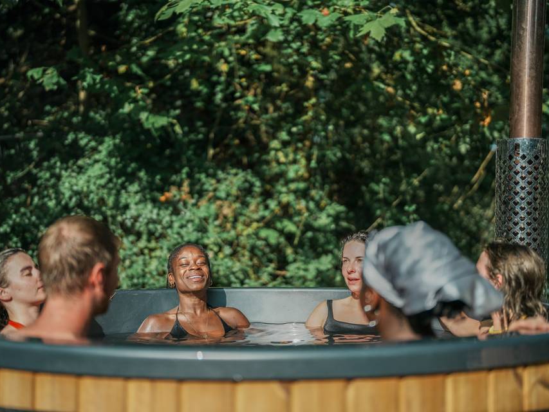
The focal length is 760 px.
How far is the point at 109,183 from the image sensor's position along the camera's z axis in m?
7.61

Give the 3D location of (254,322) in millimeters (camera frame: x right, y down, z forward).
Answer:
(-131, 760, 4944)

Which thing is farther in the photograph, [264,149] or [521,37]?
[264,149]

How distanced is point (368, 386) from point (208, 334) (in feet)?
7.99

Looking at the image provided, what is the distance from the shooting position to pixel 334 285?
27.1ft

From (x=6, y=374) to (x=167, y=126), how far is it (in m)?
5.27

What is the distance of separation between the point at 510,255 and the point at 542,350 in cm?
76

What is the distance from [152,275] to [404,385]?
549 cm

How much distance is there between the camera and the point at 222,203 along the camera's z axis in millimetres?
7824

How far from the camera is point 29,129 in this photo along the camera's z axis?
8144 mm

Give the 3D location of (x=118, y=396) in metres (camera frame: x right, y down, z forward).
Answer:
(-0.45, 0.54, 2.15)

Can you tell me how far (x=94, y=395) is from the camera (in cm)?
216

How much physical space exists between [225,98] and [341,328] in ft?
14.9

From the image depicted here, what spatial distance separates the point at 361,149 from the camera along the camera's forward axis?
8463 millimetres

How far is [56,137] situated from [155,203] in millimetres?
1266

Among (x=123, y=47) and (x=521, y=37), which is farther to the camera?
(x=123, y=47)

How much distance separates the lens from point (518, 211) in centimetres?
364

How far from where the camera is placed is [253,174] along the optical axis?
821 cm

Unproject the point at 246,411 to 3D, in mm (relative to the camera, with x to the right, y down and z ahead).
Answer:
(-77, 571, 2104)

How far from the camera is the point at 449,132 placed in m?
7.95
